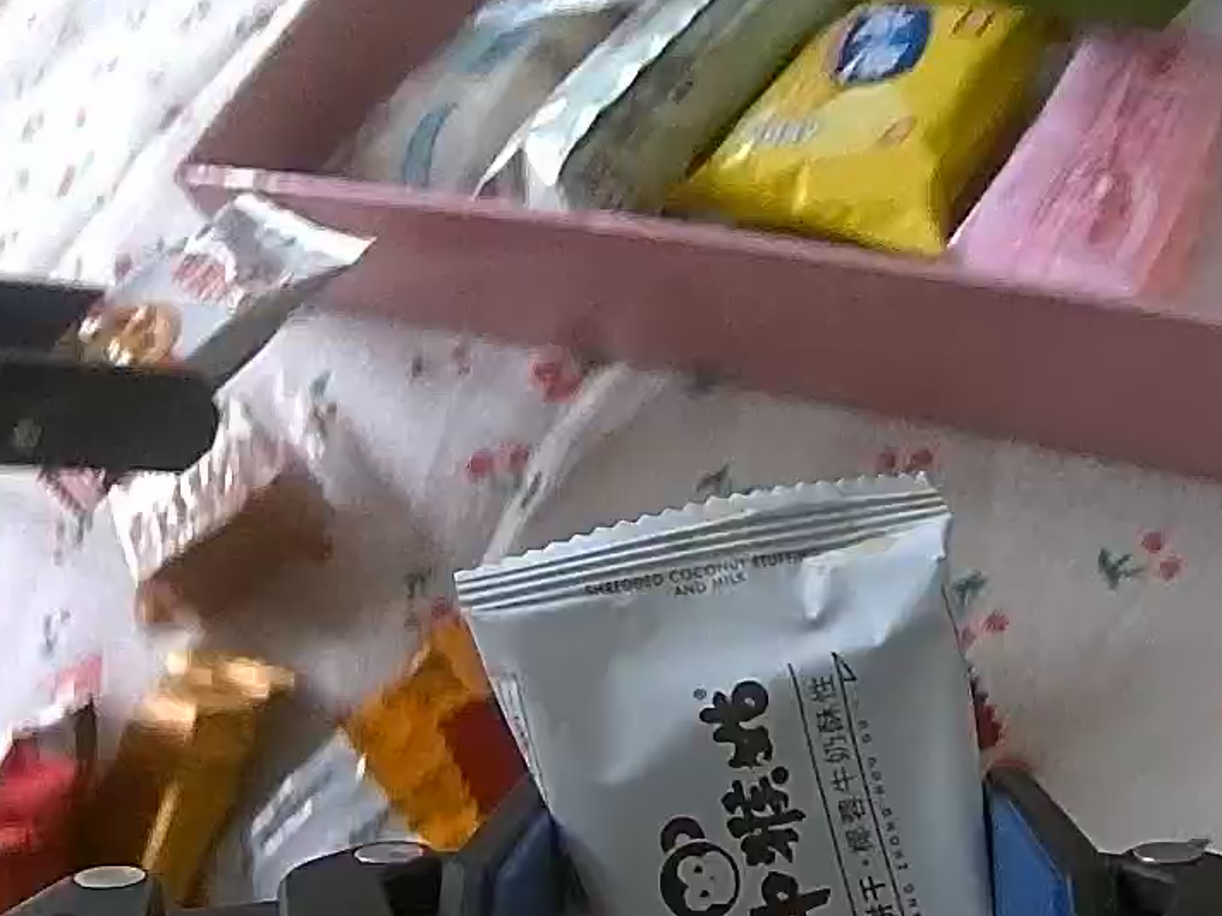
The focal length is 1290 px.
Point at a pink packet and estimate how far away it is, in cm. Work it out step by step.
Position in the image: (1095, 198)
Edge pixels: (1027, 131), (1210, 192)
Span in pixels = sqrt((1210 - 1027)^2 + (192 - 131)^2) = 193 px
Real span ≈ 3.7 cm
Distance from the camera = focal length * real span / span in pixels = 1290 * 3.7 / 193 = 24.7 cm
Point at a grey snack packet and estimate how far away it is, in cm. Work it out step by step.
Position in the image: (733, 686)
Edge pixels: (578, 876), (981, 786)
Span in pixels = sqrt((981 - 578)^2 + (876 - 786)^2) = 413 px
Real span ≈ 3.9 cm
Distance from the camera = focal length * real span / span in pixels = 1290 * 3.9 / 413 = 12.2 cm
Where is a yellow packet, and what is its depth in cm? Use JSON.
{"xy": [875, 136], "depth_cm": 24.3}
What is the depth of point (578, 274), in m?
0.24
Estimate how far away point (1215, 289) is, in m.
0.24
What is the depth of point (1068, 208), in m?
0.23
